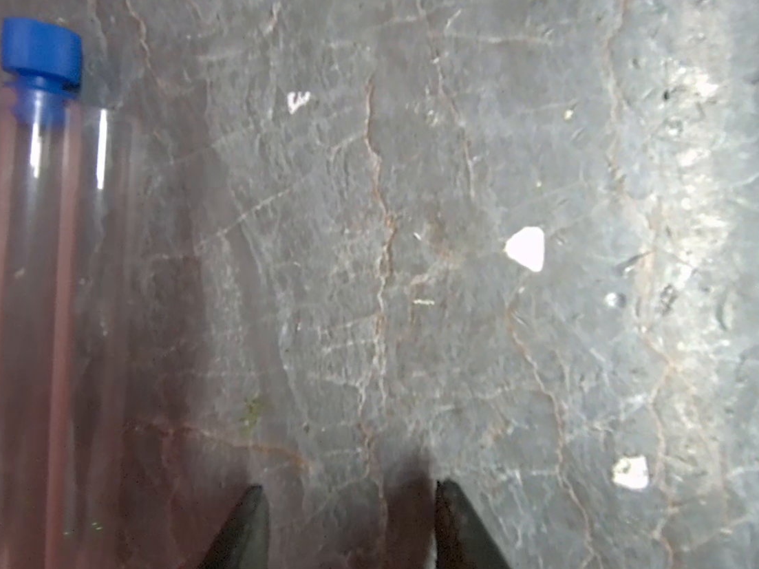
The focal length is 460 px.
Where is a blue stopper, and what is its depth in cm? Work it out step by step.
Pixel: (41, 49)
Edges: (35, 76), (50, 23)
Size in the image = sqrt((50 - 35)^2 + (76 - 23)^2) = 55 px
Actual size: about 1.1 cm
Distance = focal length * actual size / size in the image = 460 * 1.1 / 55 = 9.2 cm
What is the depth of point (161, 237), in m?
0.111
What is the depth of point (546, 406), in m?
0.099
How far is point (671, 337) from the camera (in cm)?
9.6
